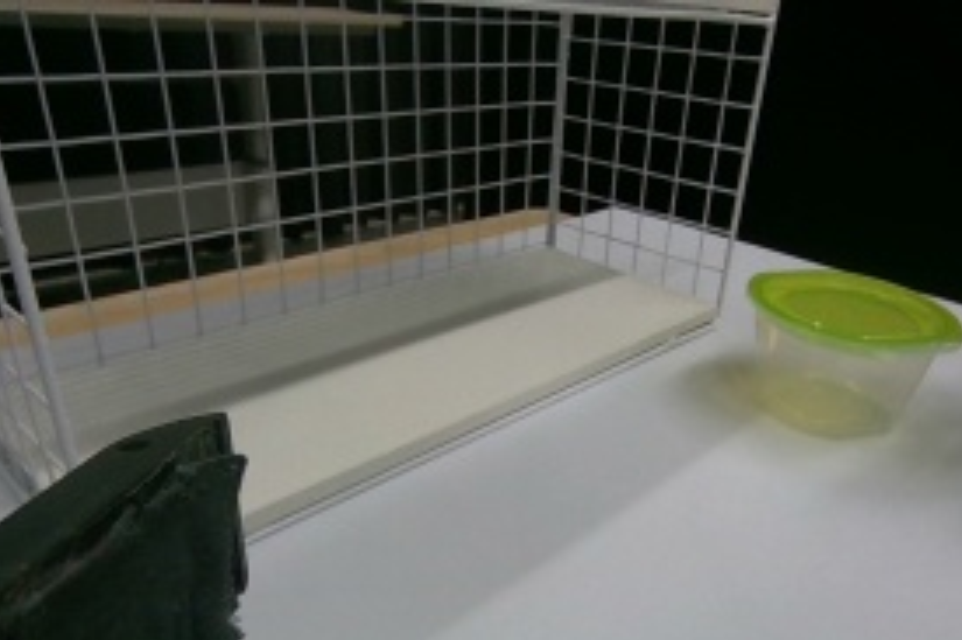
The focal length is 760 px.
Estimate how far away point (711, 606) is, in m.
0.276
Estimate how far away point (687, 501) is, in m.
0.333
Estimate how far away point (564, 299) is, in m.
0.494
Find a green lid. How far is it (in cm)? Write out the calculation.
Position in the image: (837, 306)
Edges: (749, 292), (959, 327)
Apparent size = √((959 - 749)² + (327 - 292)²) = 213 px
Actual size ≈ 10.2 cm
Depth = focal length × actual size / apparent size = 760 × 10.2 / 213 = 36.4 cm
